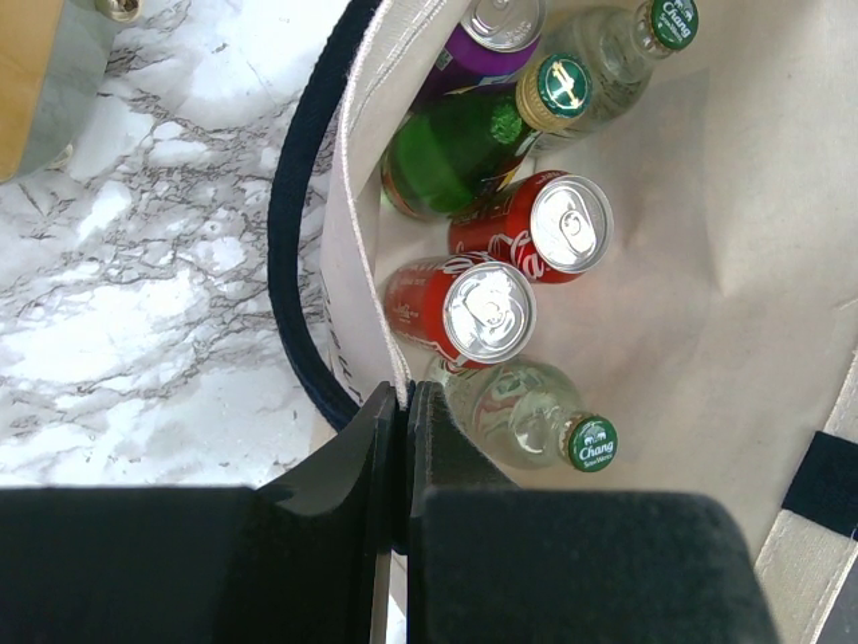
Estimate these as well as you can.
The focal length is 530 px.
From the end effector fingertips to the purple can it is 21.1 centimeters.
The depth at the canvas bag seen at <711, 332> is 28.3 centimeters.
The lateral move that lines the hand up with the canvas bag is 15.8 centimeters to the right.
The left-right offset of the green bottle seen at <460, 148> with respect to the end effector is 2.2 centimeters to the right.
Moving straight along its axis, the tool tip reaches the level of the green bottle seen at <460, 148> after 15.5 centimeters.
